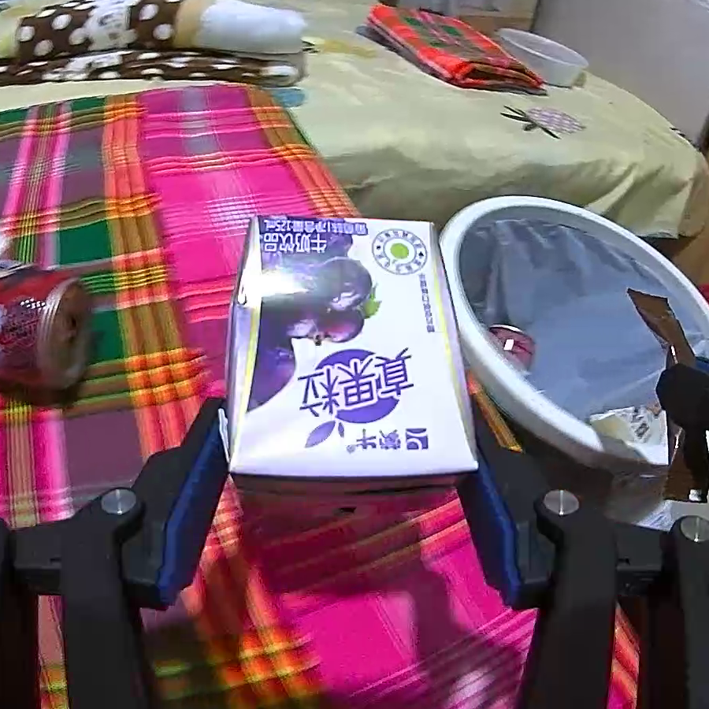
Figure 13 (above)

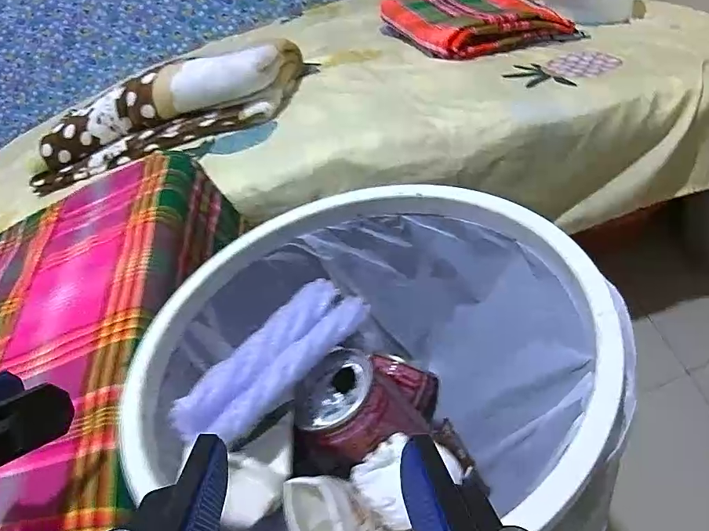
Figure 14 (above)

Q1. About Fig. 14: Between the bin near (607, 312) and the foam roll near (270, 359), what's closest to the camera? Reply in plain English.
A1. Of the bin near (607, 312) and the foam roll near (270, 359), the shallower in depth is the bin.

